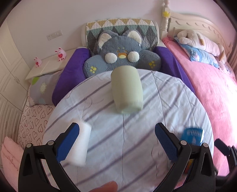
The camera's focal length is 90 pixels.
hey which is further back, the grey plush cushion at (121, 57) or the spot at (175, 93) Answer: It's the grey plush cushion at (121, 57).
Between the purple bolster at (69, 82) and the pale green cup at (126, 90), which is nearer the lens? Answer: The pale green cup sits closer.
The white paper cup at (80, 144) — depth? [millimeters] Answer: I'd estimate 151 mm.
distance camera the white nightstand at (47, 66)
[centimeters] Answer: About 87.5 cm.
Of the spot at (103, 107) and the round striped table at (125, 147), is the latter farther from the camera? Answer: no
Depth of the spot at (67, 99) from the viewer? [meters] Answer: About 0.270 m.
